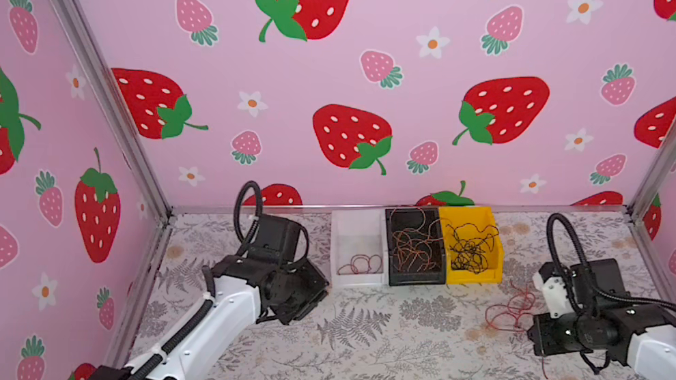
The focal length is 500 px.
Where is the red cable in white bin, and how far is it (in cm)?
(357, 263), 111.1 cm
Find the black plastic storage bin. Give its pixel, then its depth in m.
(414, 237), 1.137 m
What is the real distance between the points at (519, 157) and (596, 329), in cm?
60.4
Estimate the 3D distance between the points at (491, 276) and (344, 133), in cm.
45.4
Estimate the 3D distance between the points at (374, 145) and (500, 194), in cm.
34.9
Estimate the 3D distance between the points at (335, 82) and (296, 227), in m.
0.423
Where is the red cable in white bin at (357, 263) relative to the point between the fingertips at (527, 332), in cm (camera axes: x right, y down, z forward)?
-31.0, -12.0, 22.5
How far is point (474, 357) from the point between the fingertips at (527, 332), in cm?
13.8
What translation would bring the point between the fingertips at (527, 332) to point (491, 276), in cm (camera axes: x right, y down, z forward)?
-2.1, -9.3, 17.8
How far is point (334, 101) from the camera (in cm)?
105.6
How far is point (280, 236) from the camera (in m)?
0.701
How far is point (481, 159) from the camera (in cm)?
116.5
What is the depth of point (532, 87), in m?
1.029
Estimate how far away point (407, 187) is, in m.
1.224
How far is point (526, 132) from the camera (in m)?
1.116
